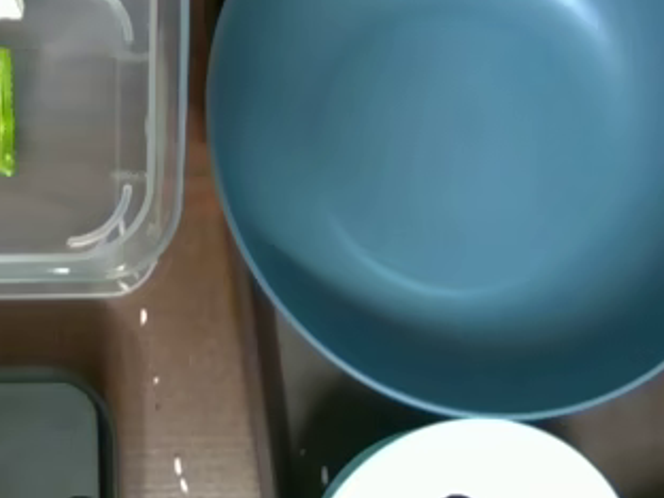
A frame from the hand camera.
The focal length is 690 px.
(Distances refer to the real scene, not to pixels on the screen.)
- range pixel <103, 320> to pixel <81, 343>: 12 millimetres
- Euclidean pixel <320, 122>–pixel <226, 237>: 58 millimetres
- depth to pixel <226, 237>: 268 millimetres
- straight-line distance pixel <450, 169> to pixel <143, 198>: 122 millimetres
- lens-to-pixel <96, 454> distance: 247 millimetres
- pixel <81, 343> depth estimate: 252 millimetres
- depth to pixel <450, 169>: 286 millimetres
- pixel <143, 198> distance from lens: 261 millimetres
